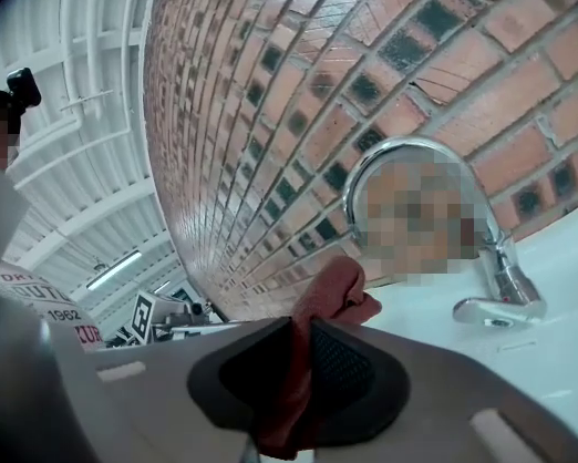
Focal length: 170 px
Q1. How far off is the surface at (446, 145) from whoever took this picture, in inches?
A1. 4.0 inches

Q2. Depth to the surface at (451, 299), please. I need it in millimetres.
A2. 179 millimetres

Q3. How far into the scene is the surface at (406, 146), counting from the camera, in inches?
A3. 4.7 inches

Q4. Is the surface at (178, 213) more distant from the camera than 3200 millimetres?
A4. no

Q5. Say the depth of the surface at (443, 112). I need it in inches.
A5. 4.9 inches

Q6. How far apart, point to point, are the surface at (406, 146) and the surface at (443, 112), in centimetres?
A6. 10.1 centimetres

